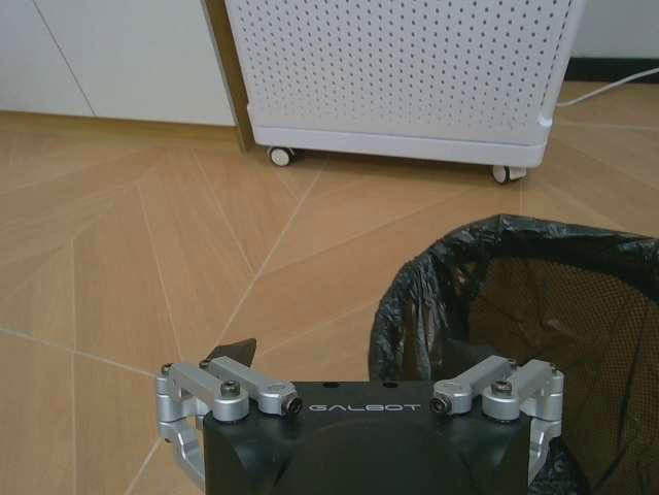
Compute the depth of the bin at pixel 535,339 in camera coordinates. (in meters) Digits only.
Answer: 0.352
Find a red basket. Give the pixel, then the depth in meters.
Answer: Not in view.
